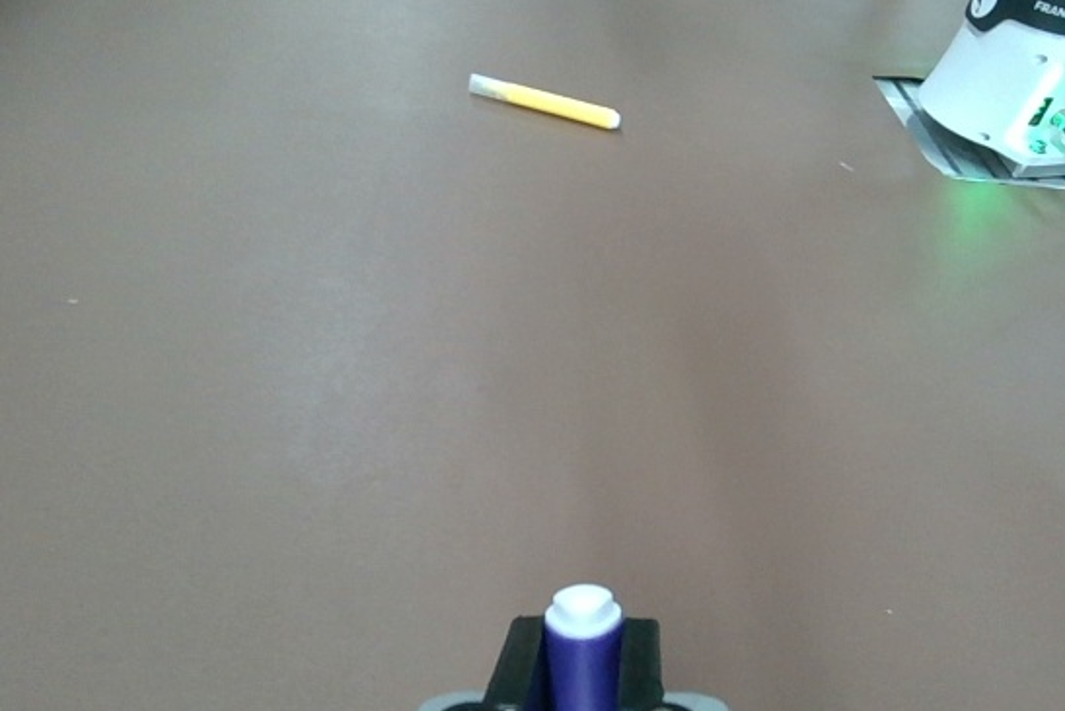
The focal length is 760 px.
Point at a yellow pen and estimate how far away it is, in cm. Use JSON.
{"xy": [581, 112], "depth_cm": 66.3}
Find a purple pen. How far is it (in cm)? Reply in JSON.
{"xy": [581, 618], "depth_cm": 14.4}
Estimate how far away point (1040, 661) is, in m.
0.37
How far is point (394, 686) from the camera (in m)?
0.32
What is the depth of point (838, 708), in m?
0.34
